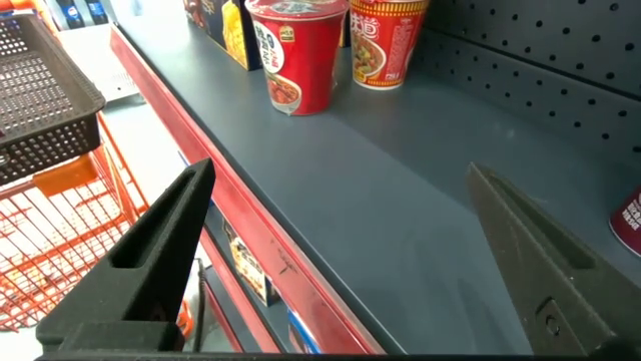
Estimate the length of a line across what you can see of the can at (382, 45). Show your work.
True span ≈ 7.9 cm
Edge pixels: (352, 45), (415, 45)
Apparent span = 415 − 352 = 63 px
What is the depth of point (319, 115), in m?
0.380
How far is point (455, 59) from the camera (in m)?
0.423
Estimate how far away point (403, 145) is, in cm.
34.1
